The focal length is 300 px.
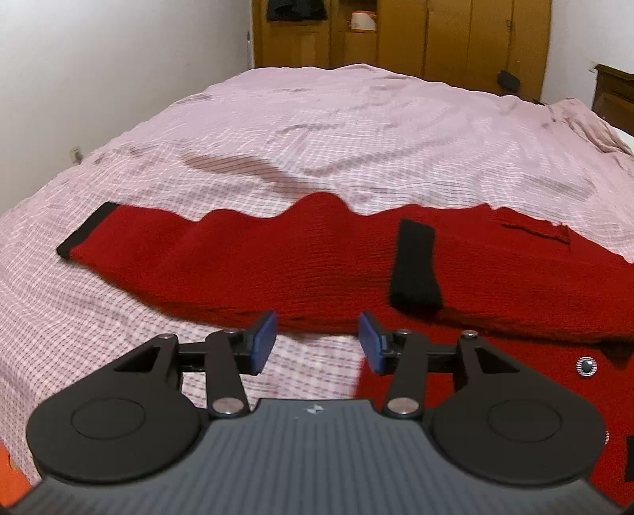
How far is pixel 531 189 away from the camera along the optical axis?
39.0cm

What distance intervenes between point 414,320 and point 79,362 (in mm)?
277

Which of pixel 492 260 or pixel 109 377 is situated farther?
pixel 492 260

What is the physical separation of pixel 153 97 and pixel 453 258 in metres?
2.236

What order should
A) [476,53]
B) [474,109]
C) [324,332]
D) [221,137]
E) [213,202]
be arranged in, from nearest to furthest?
[324,332] < [213,202] < [221,137] < [474,109] < [476,53]

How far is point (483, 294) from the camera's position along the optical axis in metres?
0.227

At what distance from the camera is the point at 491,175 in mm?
411

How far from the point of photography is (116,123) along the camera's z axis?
145.3cm

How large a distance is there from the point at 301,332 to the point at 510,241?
265mm

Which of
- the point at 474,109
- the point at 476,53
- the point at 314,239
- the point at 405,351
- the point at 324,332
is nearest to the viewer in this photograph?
the point at 405,351

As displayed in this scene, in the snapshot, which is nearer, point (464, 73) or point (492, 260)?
point (492, 260)

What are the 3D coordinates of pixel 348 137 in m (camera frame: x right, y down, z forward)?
(0.056, -0.200, 0.505)

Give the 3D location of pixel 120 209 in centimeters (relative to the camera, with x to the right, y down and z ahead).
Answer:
(-26.0, -5.2, 32.8)

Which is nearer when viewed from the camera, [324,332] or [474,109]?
[324,332]

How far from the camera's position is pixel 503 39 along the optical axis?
5.555 feet

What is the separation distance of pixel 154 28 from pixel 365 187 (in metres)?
2.194

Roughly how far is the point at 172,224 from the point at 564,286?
0.437 m

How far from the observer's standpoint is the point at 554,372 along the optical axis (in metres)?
0.173

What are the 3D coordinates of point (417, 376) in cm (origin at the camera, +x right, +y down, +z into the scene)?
(2.8, 3.5, 7.3)

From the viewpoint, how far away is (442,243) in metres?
0.275

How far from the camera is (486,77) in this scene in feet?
6.508

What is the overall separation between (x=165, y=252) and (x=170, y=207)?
0.292 ft

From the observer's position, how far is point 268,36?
106.07 inches
